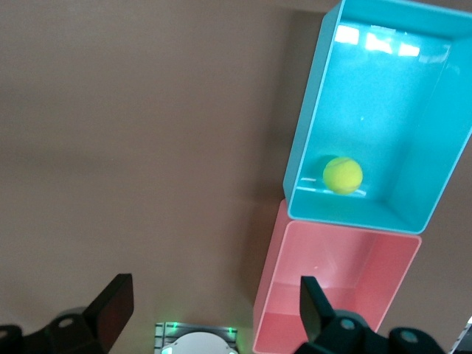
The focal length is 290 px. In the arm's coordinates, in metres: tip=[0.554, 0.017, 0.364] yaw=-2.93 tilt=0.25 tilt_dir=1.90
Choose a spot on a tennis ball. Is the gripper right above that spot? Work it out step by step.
Tennis ball: pixel (343, 172)
Where the gripper would land: (223, 138)
Offset right in the image ≈ 0.200 m
Offset up in the image ≈ -0.050 m
Image right, in the arm's axes = (cos(yaw), sin(yaw)) = (cos(-2.93), sin(-2.93)) = (-0.978, -0.210)
Image up, in the arm's axes = (-sin(yaw), cos(yaw)) = (0.210, -0.978)
Move = offset right × image right + offset up × image up = 0.200 × (-0.978, -0.210) + (-0.050) × (0.210, -0.978) = (-0.206, 0.007) m
Target = tip + move = (0.554, 0.017) + (-0.206, 0.007) = (0.348, 0.024) m
Distance to move = √((-0.206)² + 0.007²) = 0.206 m
Lined up (within 0.02 m)? 0.206 ≥ 0.02, so no
